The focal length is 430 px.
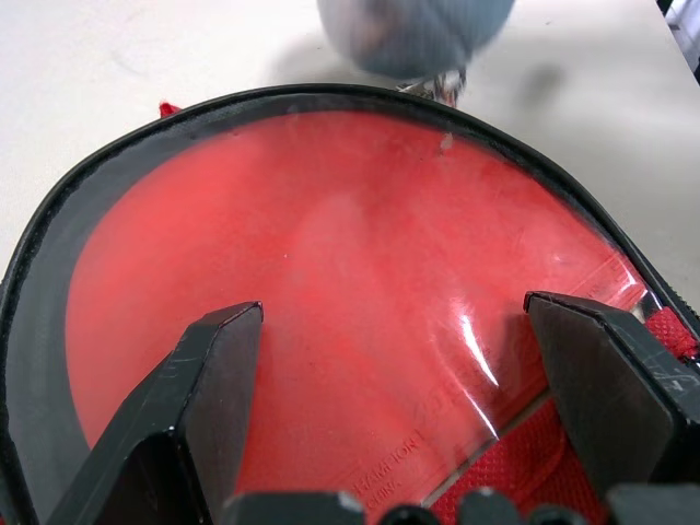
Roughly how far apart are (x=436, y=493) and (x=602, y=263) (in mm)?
74

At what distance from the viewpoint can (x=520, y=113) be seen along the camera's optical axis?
17.6 cm

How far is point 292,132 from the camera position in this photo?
152 mm

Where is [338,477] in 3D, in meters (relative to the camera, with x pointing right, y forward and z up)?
(-0.002, 0.091, -0.045)

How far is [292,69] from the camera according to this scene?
208mm

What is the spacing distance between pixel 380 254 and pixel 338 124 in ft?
0.19

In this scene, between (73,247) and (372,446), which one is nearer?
(372,446)

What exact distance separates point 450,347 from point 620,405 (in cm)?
4.2

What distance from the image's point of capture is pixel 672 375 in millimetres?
63

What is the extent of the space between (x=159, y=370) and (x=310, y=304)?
50 millimetres

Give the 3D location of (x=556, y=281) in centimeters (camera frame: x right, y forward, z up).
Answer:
(5.4, 11.4, -0.5)

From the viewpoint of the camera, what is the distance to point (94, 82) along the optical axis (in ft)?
0.70

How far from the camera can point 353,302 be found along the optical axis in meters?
0.11

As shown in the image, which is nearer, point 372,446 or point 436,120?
point 372,446

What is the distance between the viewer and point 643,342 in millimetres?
70

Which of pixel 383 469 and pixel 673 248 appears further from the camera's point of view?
pixel 673 248

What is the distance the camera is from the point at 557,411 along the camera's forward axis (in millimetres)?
94

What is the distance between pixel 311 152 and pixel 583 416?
4.34 inches

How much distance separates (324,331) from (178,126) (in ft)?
0.32

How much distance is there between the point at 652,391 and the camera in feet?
0.20

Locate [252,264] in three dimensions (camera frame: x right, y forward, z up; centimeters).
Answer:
(-2.8, 12.3, 0.0)
